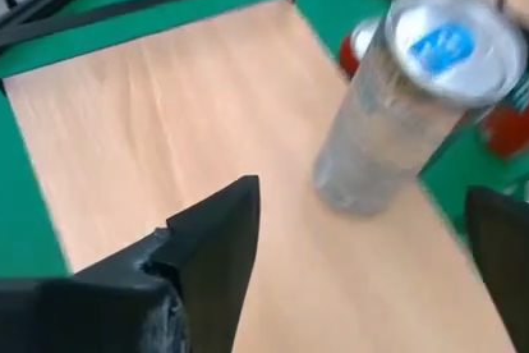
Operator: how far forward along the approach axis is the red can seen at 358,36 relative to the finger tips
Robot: Roughly 0.259 m.
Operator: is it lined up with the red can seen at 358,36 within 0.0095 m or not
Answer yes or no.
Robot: No.
